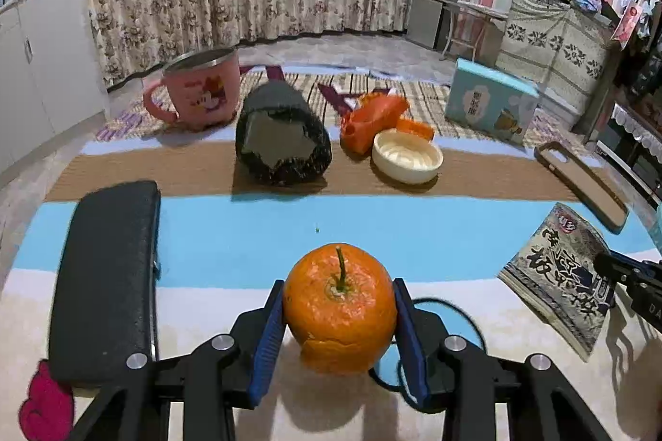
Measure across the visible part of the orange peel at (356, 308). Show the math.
True span ~ 3.8 cm
Edge pixels: (283, 308), (396, 308)
Span in pixels = 396 - 283 = 113 px
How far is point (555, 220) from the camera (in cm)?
21.2
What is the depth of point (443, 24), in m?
2.19
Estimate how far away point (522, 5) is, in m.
1.39
